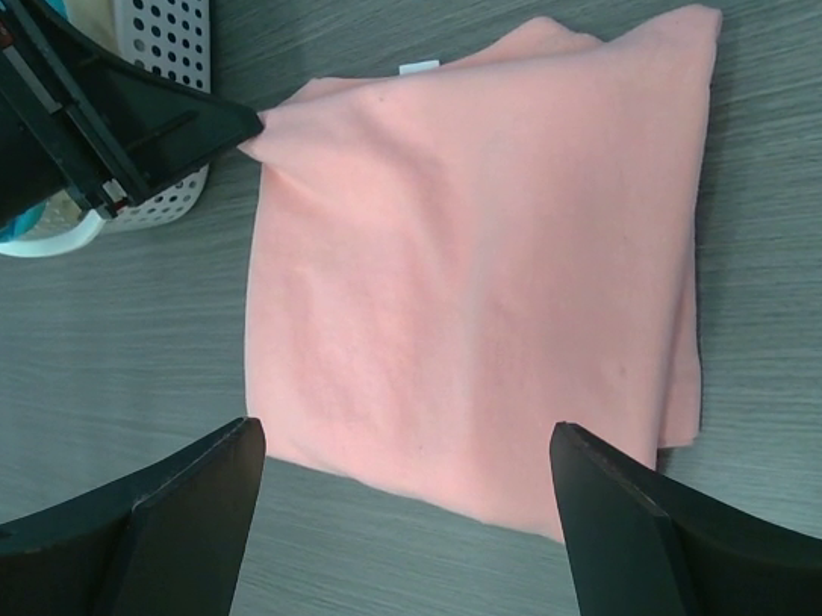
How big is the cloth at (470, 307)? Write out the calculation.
True span ≈ 22.5 cm
Edges: (459, 511), (484, 50)
Span in pixels = sqrt((484 - 459)^2 + (511 - 50)^2) = 462 px
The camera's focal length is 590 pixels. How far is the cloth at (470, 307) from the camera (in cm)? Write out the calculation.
Depth = focal length * true span / span in pixels = 590 * 22.5 / 462 = 28.7 cm
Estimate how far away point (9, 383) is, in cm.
65.3
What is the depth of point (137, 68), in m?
0.275
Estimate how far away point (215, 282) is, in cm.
43.4
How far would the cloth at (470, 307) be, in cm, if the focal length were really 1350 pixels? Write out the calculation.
Depth = focal length * true span / span in pixels = 1350 * 22.5 / 462 = 65.7 cm
